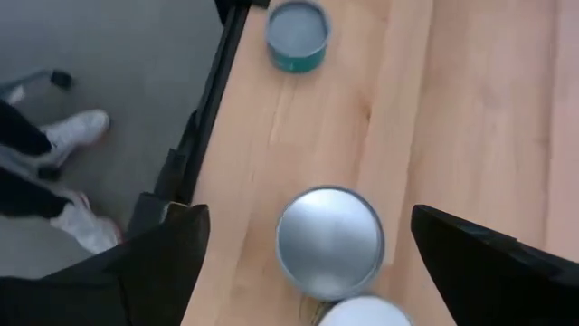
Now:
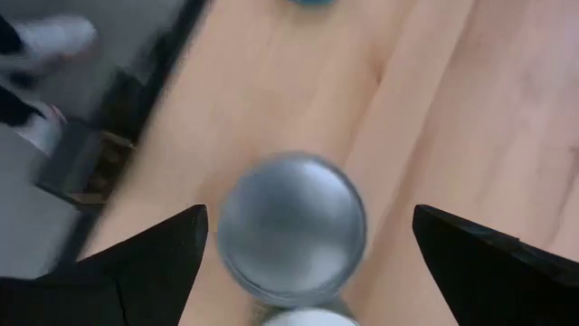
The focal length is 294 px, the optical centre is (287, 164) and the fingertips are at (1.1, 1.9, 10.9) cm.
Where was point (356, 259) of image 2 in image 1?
[381, 258]
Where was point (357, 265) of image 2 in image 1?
[381, 264]
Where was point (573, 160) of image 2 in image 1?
[541, 149]
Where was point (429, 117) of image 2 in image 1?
[415, 138]
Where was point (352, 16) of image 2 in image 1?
[336, 72]
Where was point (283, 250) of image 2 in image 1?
[326, 260]
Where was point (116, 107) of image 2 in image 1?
[171, 179]
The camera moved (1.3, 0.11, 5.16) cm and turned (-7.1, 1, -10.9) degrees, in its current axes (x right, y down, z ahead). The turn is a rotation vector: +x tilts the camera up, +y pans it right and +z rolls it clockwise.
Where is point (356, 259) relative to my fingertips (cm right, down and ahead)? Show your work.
Match in image 1: (381, 258)
Lens distortion: small
Without the rotation = (381, 258) rotated by (7.1, -1, 10.9) degrees = (357, 234)
Shift in y = 234 - 259 = -25 px
Pixels from centre = 234 - 164 = 70 px
Depth = (focal length * move down - pixels from centre * move ahead) / shift = (294 * 0.11 - 70 * 5.16) / (-25) = (32.34 - 361.2) / (-25) = -328.86 / (-25) = 13.2 cm
Right of the camera = (x - centre x) * depth / focal length = (356 - 287) * 13.2 / 294 = 3.1 cm
Down from the camera = (y - centre y) * depth / focal length = (259 - 164) * 13.2 / 294 = 4.3 cm
From the fingertips = (right, down, depth) - fingertips = (3.1, 4.3, 13.2) - (1.1, 1.9, 10.9) = (2.0, 2.4, 2.3) cm
Would closing now pinch that exact spot? no
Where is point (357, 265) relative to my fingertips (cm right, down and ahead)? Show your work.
Match in image 1: (381, 264)
Lens distortion: small
Without the rotation = (381, 264) rotated by (7.1, -1, 10.9) degrees = (356, 239)
Shift in y = 239 - 265 = -26 px
Pixels from centre = 239 - 164 = 75 px
Depth = (focal length * move down - pixels from centre * move ahead) / shift = (294 * 0.11 - 75 * 5.16) / (-26) = (32.34 - 387) / (-26) = -354.66 / (-26) = 13.6 cm
Right of the camera = (x - centre x) * depth / focal length = (357 - 287) * 13.6 / 294 = 3.2 cm
Down from the camera = (y - centre y) * depth / focal length = (265 - 164) * 13.6 / 294 = 4.7 cm
From the fingertips = (right, down, depth) - fingertips = (3.2, 4.7, 13.6) - (1.1, 1.9, 10.9) = (2.1, 2.8, 2.7) cm
Would closing now pinch that exact spot? no
